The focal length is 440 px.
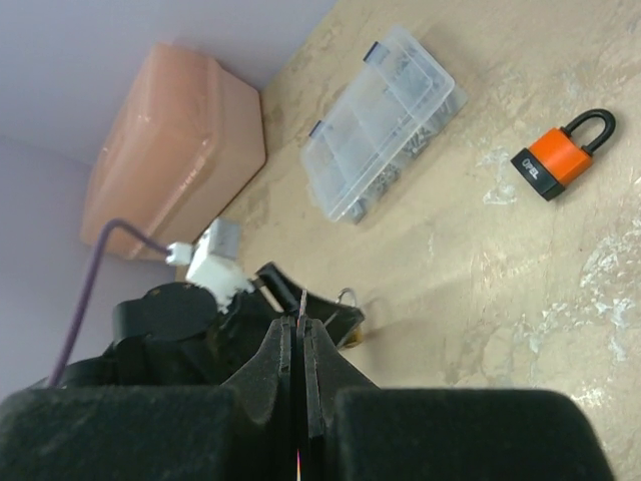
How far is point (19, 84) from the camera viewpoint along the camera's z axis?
0.780 m

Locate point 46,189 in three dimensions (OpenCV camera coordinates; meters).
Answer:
(-0.586, -0.108, 0.904)

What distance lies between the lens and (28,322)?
78.4 cm

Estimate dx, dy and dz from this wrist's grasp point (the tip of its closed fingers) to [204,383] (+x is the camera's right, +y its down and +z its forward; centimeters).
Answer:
(-7.4, 7.2, 15.2)

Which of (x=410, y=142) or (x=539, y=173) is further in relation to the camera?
(x=410, y=142)

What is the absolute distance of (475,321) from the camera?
1.263 ft

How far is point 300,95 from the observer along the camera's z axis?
71.5cm

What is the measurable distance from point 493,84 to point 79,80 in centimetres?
72.2

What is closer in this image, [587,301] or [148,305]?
[148,305]

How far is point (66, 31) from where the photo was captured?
0.698 metres

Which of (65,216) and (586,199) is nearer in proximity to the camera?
(586,199)

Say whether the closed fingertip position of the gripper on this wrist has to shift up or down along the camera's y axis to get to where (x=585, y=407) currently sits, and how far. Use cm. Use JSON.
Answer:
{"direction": "down", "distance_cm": 8.8}

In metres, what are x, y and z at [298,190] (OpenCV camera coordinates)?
(-0.033, -0.075, 0.657)

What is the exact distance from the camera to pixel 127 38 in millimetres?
720

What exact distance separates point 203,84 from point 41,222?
1.531ft

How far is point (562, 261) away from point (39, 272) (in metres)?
0.890

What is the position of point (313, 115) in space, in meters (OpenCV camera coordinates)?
(-0.011, -0.191, 0.670)

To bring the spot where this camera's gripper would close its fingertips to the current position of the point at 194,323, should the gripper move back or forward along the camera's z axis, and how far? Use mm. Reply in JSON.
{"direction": "forward", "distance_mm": 137}

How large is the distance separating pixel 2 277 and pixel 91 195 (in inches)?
8.66

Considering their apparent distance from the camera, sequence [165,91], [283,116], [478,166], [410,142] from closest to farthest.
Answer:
[478,166], [410,142], [165,91], [283,116]

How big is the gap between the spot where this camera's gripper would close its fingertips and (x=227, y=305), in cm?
25.1

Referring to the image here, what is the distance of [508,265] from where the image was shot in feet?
1.221

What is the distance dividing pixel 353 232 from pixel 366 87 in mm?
173

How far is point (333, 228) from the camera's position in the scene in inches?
22.47

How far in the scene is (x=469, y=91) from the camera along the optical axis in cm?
44.6

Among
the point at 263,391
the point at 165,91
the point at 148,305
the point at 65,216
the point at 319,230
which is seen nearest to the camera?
the point at 263,391

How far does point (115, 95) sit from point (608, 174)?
0.816 meters
